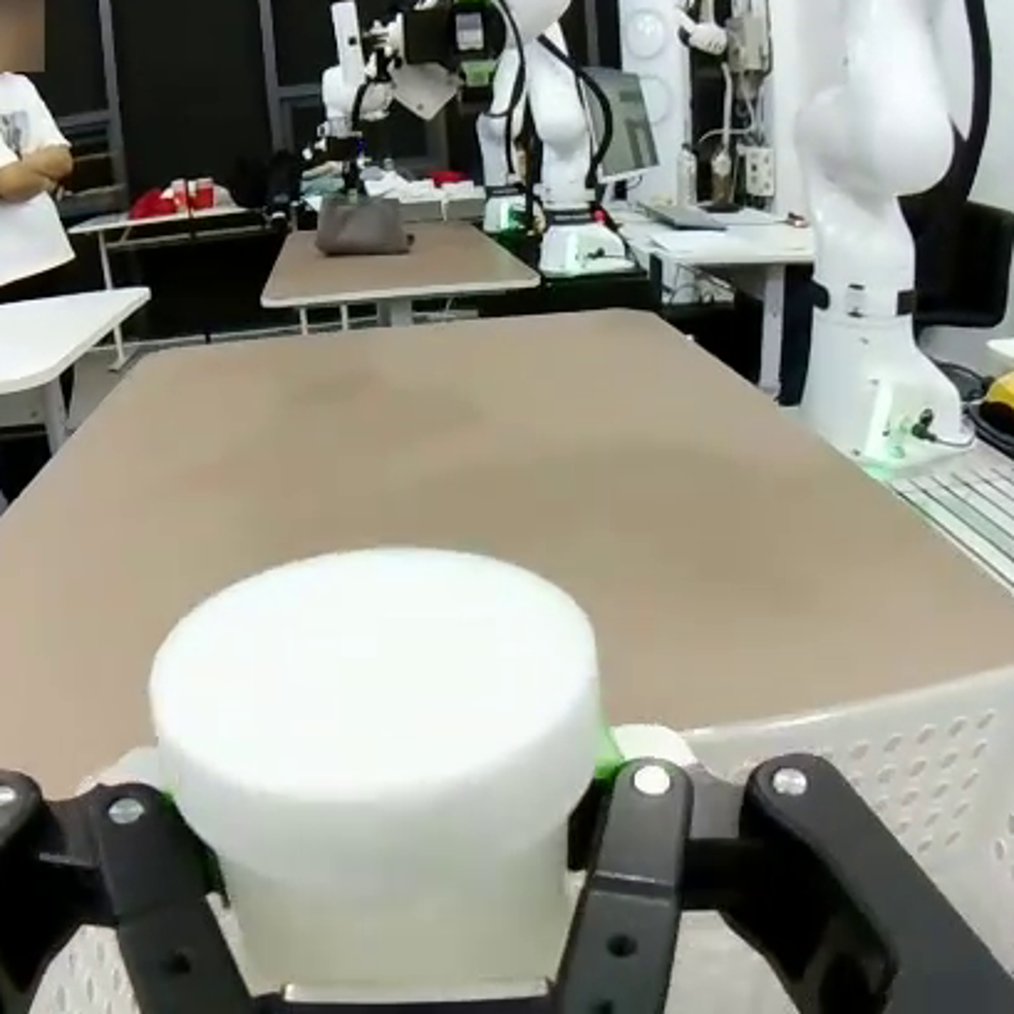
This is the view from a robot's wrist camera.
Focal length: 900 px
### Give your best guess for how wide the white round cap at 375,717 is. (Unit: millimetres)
50 mm

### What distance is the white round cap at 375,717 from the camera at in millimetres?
94 mm

